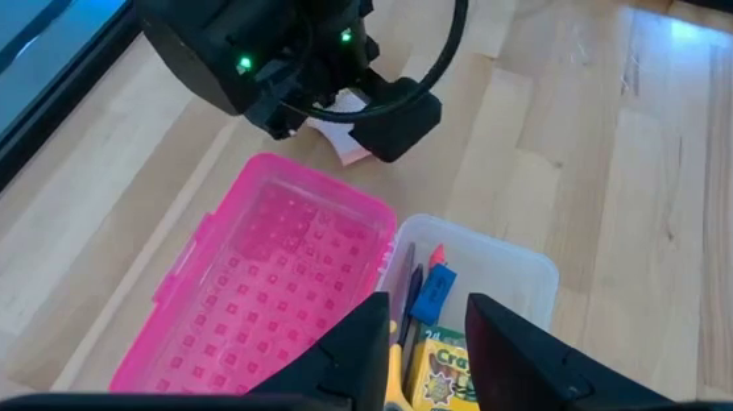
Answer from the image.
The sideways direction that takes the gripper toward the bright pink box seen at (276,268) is left.
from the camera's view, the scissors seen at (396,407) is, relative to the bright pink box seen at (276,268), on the right.
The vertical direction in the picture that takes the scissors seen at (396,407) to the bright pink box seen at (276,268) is up.
